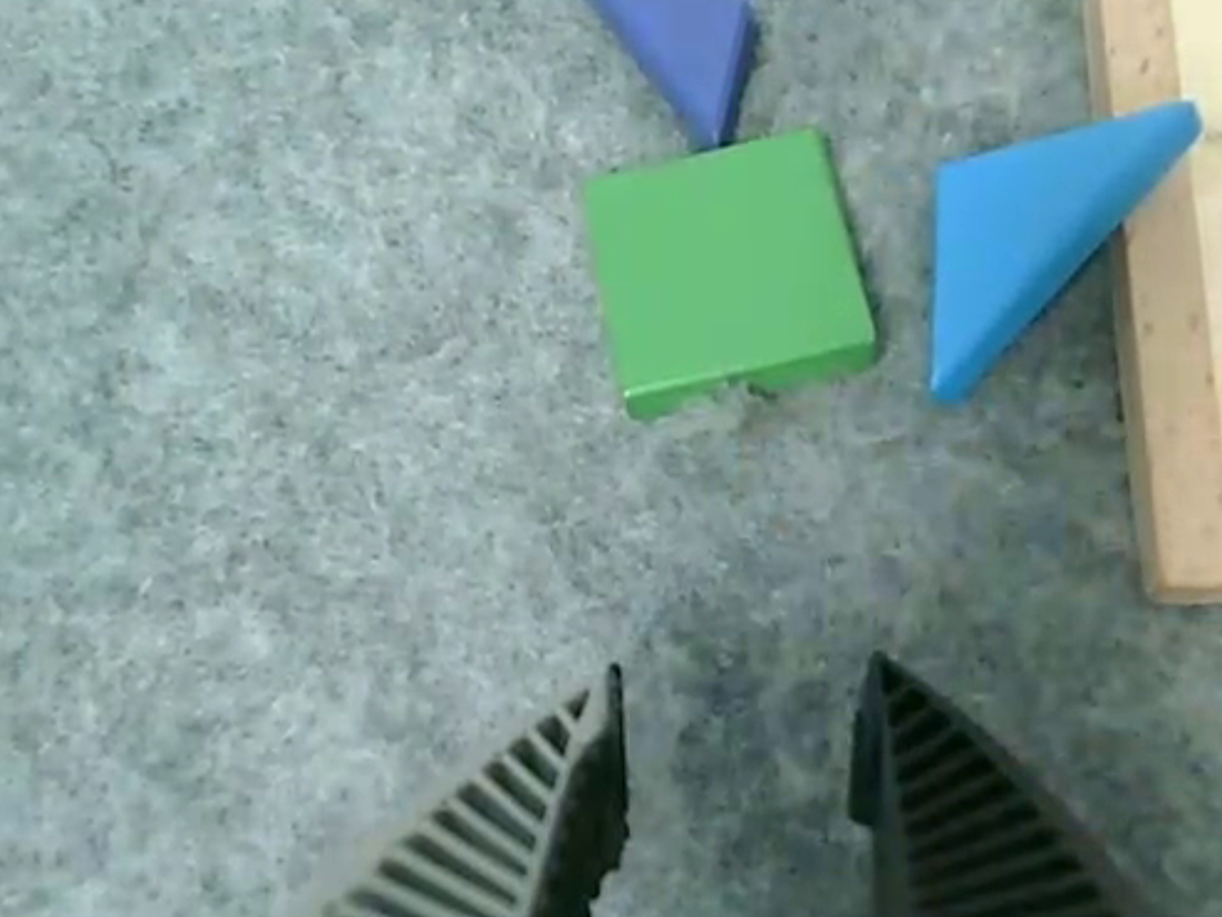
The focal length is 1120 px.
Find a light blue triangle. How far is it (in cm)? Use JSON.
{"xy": [1027, 209], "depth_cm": 14.7}
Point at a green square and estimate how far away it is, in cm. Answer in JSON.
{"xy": [722, 266], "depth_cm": 15.5}
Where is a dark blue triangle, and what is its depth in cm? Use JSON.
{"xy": [675, 28], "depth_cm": 16.5}
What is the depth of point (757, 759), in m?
0.149
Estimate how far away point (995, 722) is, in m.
0.148
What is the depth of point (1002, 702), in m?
0.148
